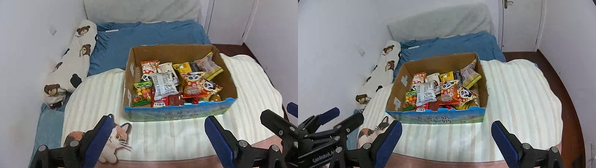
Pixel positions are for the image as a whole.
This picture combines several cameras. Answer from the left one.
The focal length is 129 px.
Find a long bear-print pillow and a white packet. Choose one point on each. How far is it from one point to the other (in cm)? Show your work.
Long bear-print pillow: at (73, 62), depth ~ 92.9 cm
White packet: at (163, 85), depth ~ 41.2 cm
Offset across the image ~ 75.3 cm
Depth offset = 92.9 - 41.2 = 51.7 cm
Total distance = sqrt(offset across the image**2 + depth offset**2) = sqrt(75.3**2 + 51.7**2) = 91.3 cm
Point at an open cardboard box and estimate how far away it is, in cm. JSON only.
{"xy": [179, 114], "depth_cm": 35.2}
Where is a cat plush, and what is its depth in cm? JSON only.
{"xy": [115, 139], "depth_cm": 34.2}
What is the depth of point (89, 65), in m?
1.02
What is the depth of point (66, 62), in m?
0.90
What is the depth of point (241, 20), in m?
1.61
